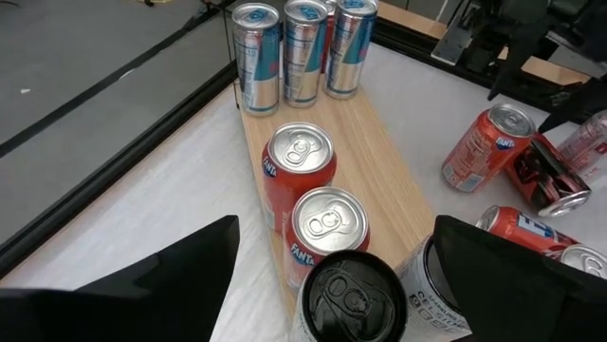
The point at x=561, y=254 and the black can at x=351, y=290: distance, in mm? 234
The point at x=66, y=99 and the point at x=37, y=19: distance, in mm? 881
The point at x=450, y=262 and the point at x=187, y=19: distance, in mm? 2582
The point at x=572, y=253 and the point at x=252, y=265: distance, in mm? 311
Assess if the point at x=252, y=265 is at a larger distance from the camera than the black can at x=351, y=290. yes
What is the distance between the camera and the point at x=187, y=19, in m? 2.22
